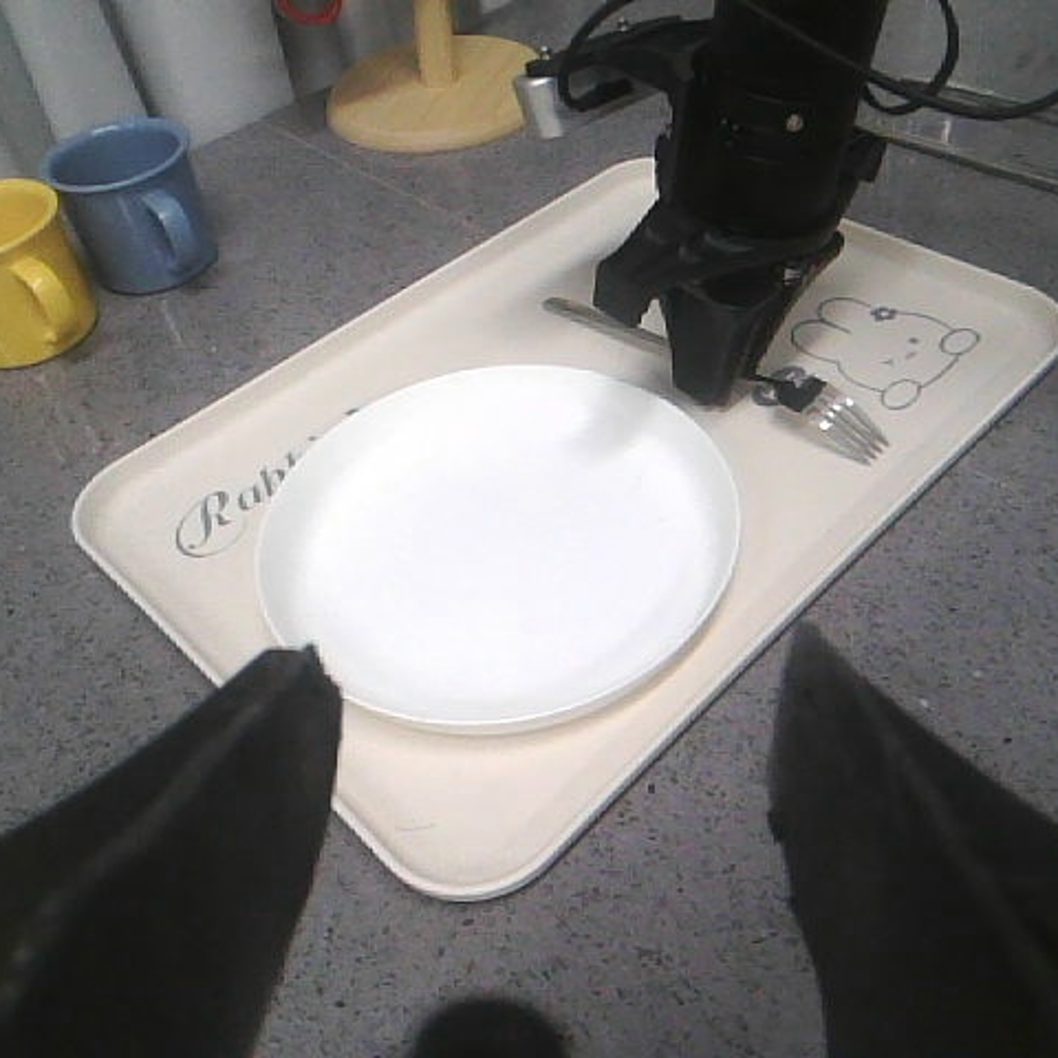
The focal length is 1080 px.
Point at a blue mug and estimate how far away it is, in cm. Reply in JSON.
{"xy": [124, 177], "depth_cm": 58.1}
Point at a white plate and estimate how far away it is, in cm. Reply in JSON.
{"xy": [501, 541], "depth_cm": 42.6}
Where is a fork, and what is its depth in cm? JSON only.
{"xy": [845, 428], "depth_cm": 45.6}
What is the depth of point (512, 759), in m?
0.359
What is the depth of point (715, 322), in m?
0.425
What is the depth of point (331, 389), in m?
0.510
